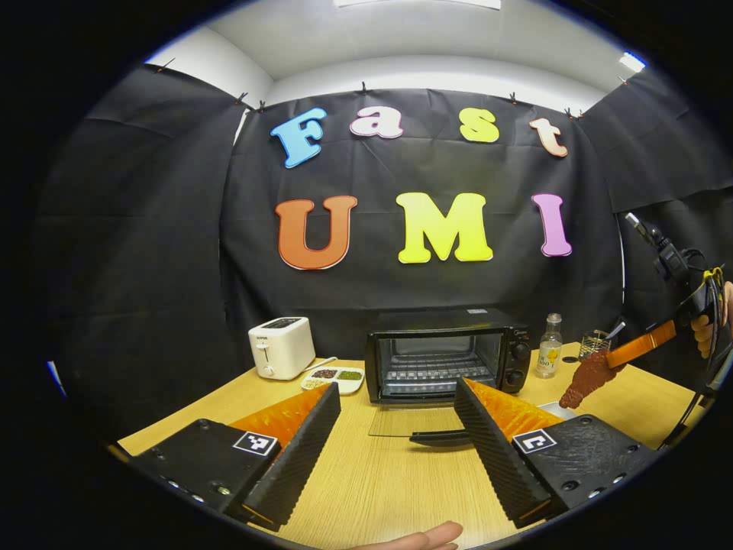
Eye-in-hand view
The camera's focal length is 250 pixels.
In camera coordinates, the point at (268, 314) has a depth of 83.3 centimetres.
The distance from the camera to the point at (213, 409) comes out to 38.4 centimetres.
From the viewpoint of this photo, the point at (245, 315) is 84.8 centimetres away.
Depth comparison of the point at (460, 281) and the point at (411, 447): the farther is the point at (460, 281).
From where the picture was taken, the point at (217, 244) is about 78.0 centimetres away.
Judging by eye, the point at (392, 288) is 79.7 centimetres from the camera.
